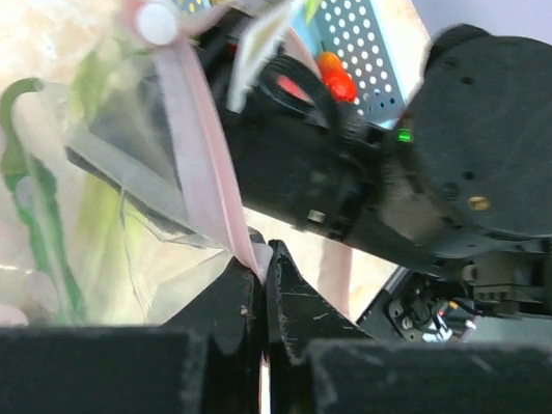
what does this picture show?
a close-up of a robot gripper holding a see-through plastic bag by its pinkish edge, with a second black robot arm working next to it.
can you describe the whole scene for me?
black gripper jaws at the bottom are pinching a clear plastic bag with a pinkish edge over a light, cream-coloured surface. another black robot arm with a small green light reaches in from the right. behind it there's a blue container with holes and some shiny red and orange things, and some clutter sits at the lower right.
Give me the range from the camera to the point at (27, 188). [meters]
0.333 meters
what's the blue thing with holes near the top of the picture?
a blue perforated basket
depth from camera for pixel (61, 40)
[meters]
0.377 meters
